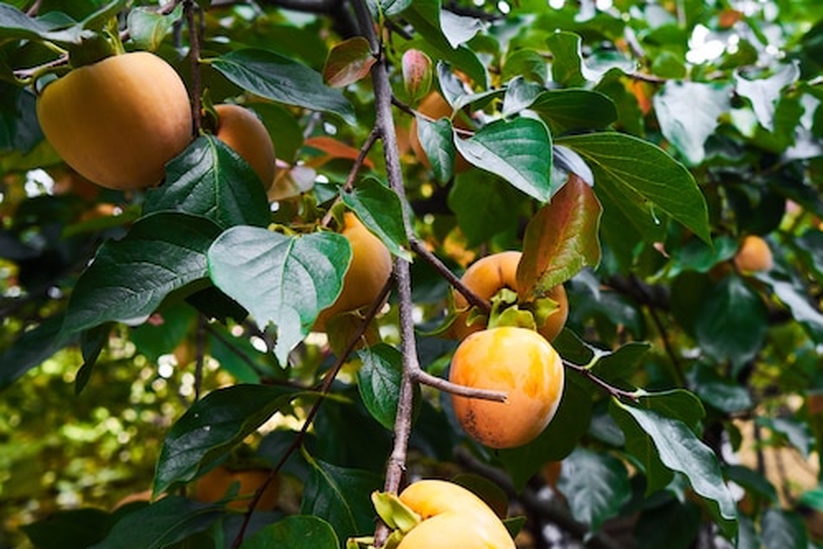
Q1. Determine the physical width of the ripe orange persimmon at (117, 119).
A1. 7.5 cm

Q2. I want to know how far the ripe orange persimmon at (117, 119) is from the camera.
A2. 60.8 cm

